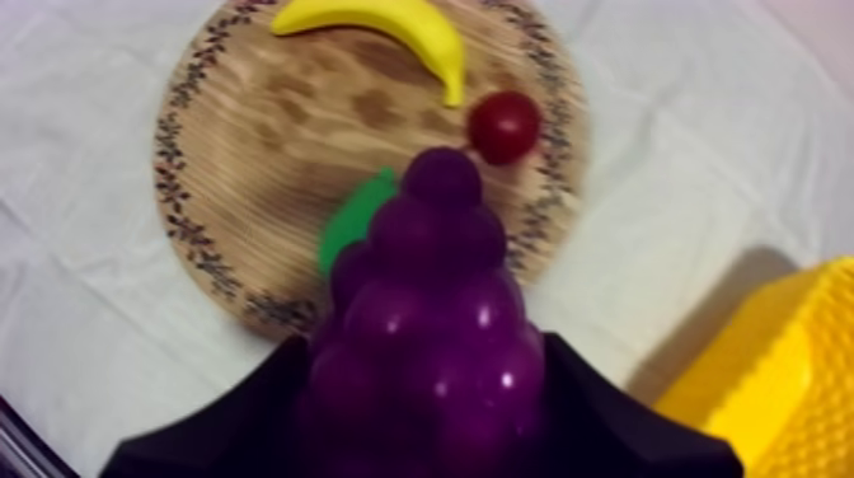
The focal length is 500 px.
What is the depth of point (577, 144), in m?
0.32
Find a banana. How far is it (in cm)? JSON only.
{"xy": [446, 59], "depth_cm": 30.4}
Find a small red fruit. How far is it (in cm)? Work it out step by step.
Position in the image: (505, 120)
Endpoints: (478, 151), (533, 101)
Size in pixels = sqrt((533 - 478)**2 + (151 - 101)**2) = 74 px
Physical size ~ 4.6 cm
Distance = focal length * physical size / size in pixels = 500 * 4.6 / 74 = 31.1 cm
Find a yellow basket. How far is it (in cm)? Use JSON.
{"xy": [763, 392], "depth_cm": 32.4}
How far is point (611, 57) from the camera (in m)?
0.34
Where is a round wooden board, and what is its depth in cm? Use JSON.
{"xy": [300, 109], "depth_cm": 31.7}
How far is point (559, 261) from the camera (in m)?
0.32
